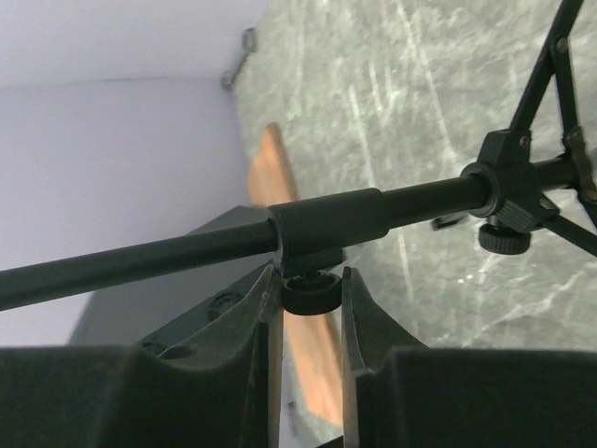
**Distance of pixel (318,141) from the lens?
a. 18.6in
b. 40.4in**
a

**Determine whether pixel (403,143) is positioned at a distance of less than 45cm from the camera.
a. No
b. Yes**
b

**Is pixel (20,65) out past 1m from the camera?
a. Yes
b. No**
b

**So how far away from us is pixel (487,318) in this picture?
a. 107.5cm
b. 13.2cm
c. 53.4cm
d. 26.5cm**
d

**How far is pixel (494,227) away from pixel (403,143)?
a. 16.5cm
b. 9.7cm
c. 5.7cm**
a

